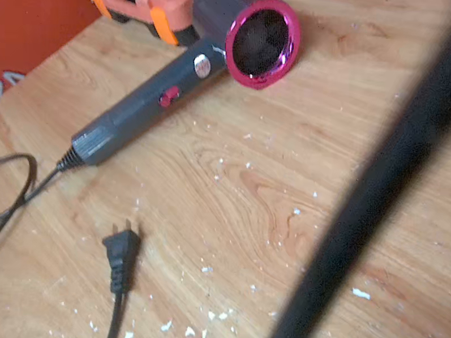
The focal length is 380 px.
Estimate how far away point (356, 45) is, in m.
0.363
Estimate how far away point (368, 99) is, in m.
0.318
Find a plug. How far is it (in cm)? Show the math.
Location: (121, 242)
Opposite edges: (119, 230), (129, 289)
Apparent span = √((129 − 119)² + (289 − 230)²) = 60 px
Actual span ≈ 4.3 cm
Distance = focal length × actual span ÷ apparent span = 380 × 4.3 ÷ 60 = 27.2 cm
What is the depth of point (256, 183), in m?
0.304
